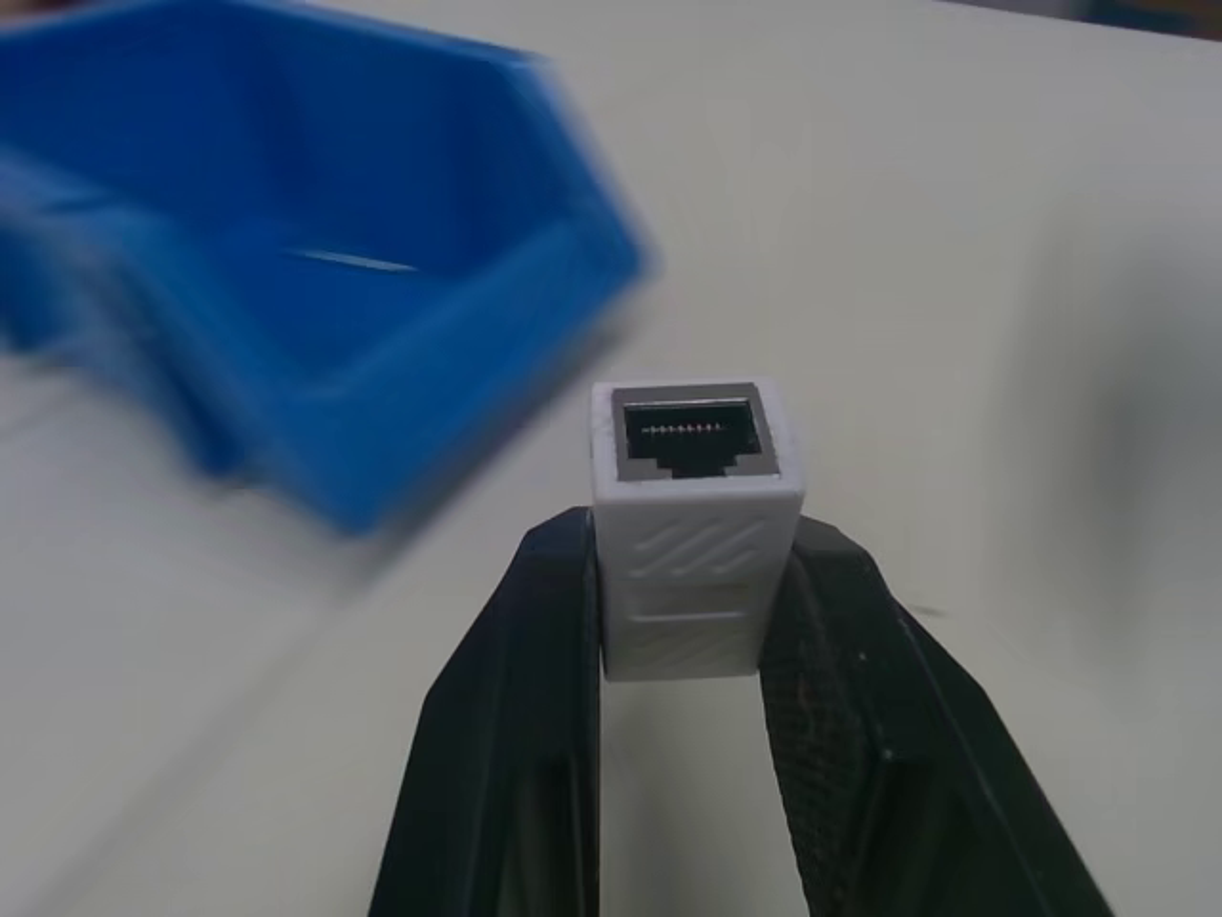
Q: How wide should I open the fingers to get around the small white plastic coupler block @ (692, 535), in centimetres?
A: It's about 2.0 cm across.
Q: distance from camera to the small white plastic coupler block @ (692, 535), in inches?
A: 3.1 in or so.
